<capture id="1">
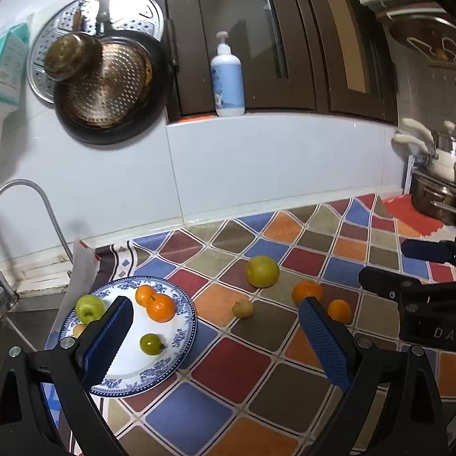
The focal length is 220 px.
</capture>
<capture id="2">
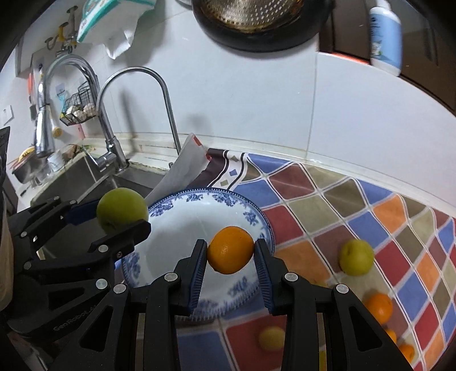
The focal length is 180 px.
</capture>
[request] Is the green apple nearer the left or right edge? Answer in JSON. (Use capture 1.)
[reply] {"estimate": "left"}
